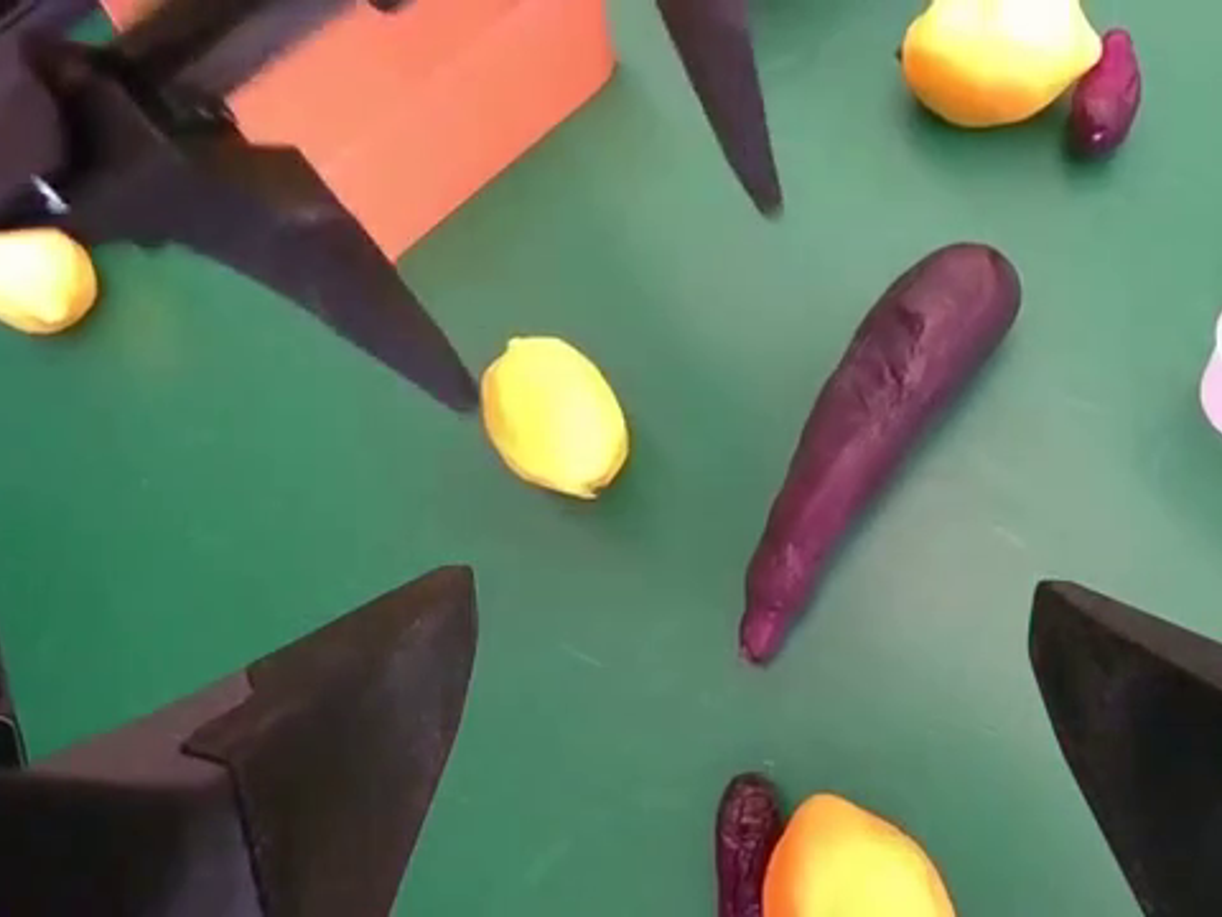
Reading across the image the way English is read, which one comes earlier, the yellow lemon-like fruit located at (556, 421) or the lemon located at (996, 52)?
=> the yellow lemon-like fruit
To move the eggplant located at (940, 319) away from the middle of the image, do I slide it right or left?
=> right
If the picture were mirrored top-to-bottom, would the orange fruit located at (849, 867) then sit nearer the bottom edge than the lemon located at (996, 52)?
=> no
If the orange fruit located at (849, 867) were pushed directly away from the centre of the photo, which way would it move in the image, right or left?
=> right
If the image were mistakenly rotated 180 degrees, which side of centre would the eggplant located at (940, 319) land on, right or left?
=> left
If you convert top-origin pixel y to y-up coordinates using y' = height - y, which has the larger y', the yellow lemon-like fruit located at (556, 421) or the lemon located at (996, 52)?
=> the lemon
